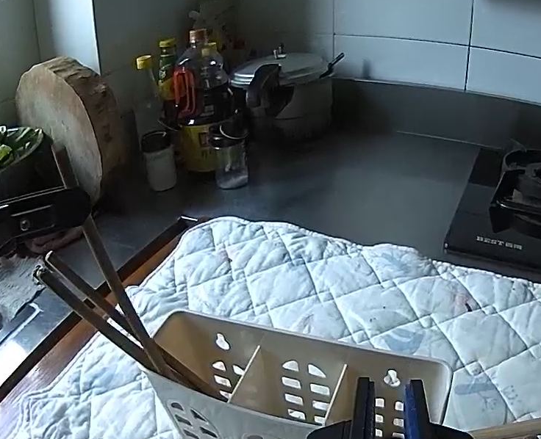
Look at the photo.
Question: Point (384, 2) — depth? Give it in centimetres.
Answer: ~93.6 centimetres

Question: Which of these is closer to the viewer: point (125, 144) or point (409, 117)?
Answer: Point (125, 144)

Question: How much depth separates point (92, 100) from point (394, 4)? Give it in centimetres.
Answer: ~21.8 centimetres

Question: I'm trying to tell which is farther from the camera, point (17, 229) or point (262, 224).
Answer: Point (262, 224)

